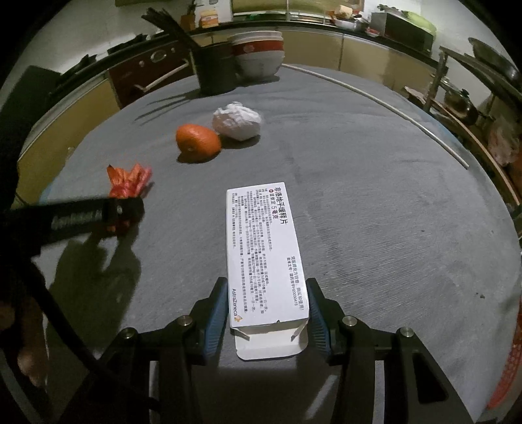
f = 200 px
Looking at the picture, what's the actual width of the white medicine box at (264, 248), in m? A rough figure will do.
0.04 meters or so.
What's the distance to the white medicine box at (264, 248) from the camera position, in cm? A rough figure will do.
The depth is 12 centimeters.
